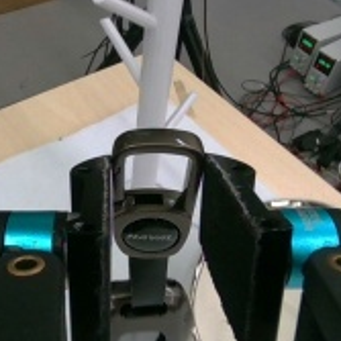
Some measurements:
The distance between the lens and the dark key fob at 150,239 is 111 millimetres.
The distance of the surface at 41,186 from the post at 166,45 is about 202 millimetres.
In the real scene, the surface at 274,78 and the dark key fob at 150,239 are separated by 1657 millimetres, point to point.
